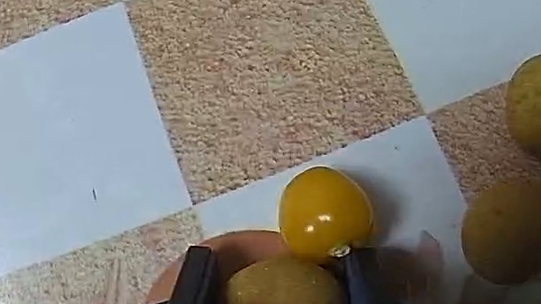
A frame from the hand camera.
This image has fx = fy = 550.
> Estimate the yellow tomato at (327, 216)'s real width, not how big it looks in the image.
0.8 inches
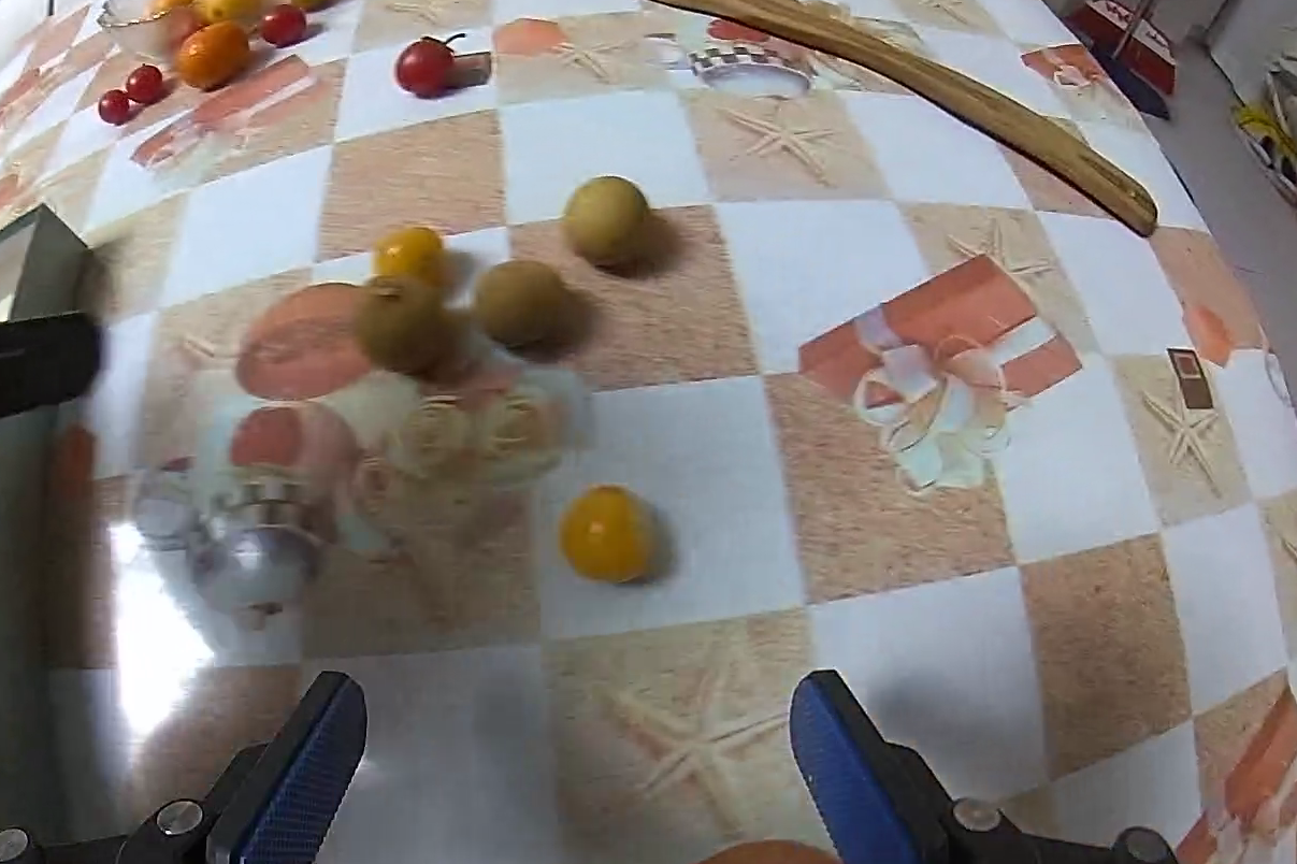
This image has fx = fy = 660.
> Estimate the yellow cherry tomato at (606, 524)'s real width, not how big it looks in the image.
0.9 inches
